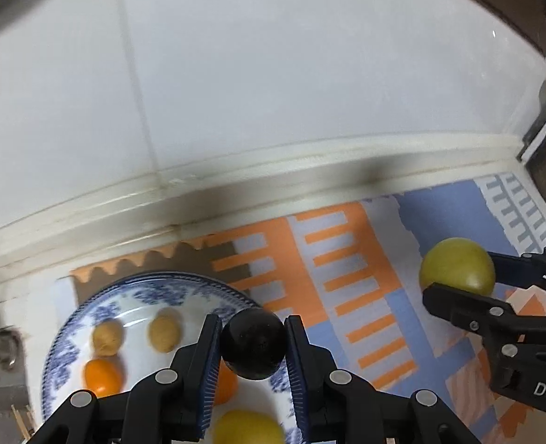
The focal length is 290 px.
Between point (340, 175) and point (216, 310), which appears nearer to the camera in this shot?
point (216, 310)

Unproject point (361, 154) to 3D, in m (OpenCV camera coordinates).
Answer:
(0.095, -0.073, 0.292)

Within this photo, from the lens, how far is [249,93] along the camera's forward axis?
19.7cm

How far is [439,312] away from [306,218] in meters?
0.164

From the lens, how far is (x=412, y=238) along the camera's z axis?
0.290 meters

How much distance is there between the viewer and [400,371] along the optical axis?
20.7 centimetres

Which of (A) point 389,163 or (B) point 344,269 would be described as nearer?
(B) point 344,269

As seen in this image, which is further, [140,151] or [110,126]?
[140,151]

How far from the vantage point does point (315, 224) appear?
0.910 feet

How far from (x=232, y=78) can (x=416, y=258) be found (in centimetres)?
24.4

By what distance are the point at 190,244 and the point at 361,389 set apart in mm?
207

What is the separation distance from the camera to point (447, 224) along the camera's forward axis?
310mm

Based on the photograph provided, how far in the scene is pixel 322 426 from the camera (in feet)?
0.196

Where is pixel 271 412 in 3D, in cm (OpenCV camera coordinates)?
(0.1, 13.6, 17.4)

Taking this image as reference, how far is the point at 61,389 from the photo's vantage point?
153mm

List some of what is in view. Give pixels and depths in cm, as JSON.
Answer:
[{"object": "white tiled wall", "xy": [256, 74], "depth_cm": 18.5}, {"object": "large round yellow fruit", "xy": [249, 441], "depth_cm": 13.2}]

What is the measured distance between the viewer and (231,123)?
21.3 centimetres

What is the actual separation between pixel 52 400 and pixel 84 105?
22.4 centimetres
